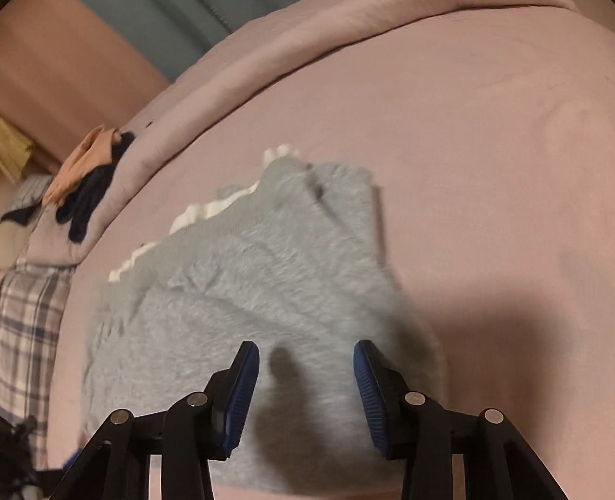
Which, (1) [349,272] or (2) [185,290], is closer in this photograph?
(1) [349,272]

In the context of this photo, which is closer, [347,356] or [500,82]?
[347,356]

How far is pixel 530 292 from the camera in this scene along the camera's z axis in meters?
0.089

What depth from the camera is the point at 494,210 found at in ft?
0.384

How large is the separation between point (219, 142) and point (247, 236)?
0.820 feet

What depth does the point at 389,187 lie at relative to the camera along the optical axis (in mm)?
161

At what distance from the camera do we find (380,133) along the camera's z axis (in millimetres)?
192

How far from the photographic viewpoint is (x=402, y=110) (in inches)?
7.58

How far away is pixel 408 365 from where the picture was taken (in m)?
0.096

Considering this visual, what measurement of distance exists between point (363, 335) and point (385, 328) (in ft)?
0.034

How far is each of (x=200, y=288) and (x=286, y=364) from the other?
9.0cm

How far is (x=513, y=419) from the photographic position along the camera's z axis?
2.66 inches

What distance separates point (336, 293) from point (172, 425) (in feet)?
0.292

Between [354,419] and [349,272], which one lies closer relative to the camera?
[354,419]

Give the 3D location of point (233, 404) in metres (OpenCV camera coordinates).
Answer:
(-0.023, 0.046, 0.070)

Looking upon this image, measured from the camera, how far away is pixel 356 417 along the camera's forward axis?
92mm

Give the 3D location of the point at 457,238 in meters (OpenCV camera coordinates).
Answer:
(0.075, -0.007, 0.122)

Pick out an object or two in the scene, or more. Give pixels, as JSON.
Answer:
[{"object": "plaid cloth", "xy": [18, 329]}]
